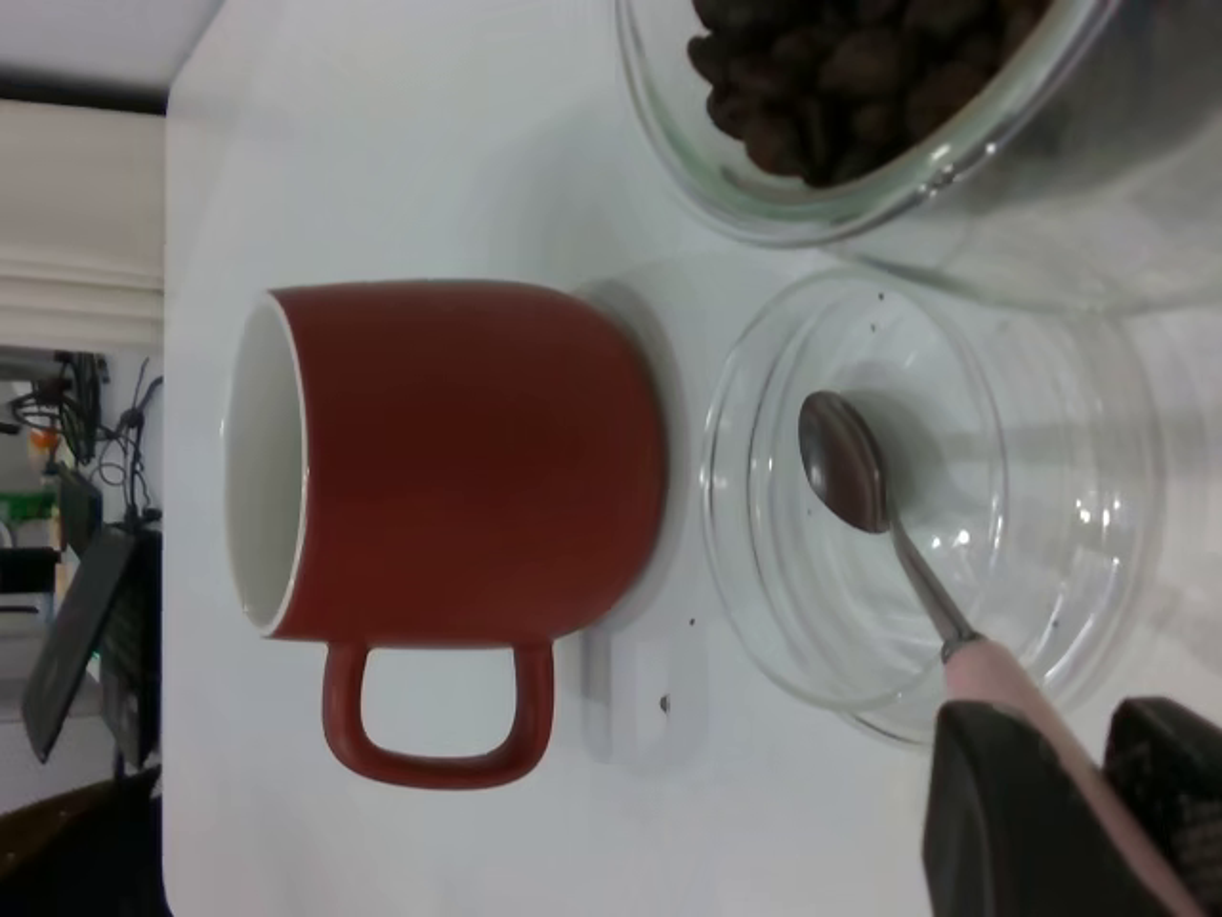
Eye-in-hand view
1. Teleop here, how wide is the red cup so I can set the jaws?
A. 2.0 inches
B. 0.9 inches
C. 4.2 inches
C
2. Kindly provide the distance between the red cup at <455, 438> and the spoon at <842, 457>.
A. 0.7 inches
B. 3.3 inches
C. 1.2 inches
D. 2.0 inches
B
